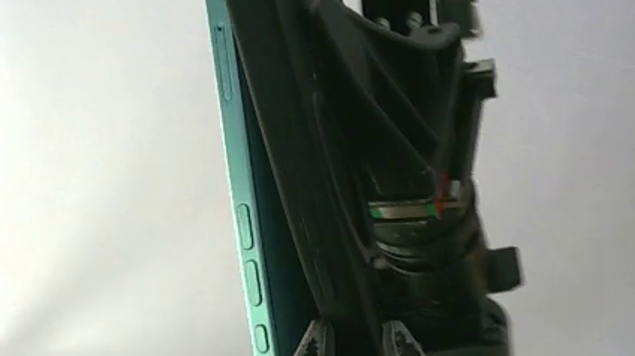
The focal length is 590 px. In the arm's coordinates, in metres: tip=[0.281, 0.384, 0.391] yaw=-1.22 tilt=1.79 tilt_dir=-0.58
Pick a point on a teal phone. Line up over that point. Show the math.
Teal phone: at (279, 299)
Where the gripper would land: (362, 329)
Error right in the picture ~ 0.002 m
Error up in the picture ~ 0.011 m
Picture right, in the arm's axes = (cos(yaw), sin(yaw)) = (cos(-1.22), sin(-1.22)) = (0.344, -0.939)
Picture up, in the arm's axes = (-sin(yaw), cos(yaw)) = (0.939, 0.344)
Move = error right * picture right + error up * picture up = 0.002 * (0.344, -0.939) + 0.011 * (0.939, 0.344) = (0.011, 0.002) m
New position = tip + move = (0.281, 0.384) + (0.011, 0.002) = (0.292, 0.386) m
Length of the move = sqrt(0.011**2 + 0.002**2) = 0.011 m
Lined up to begin with (within 0.02 m)? 0.011 < 0.02, so yes
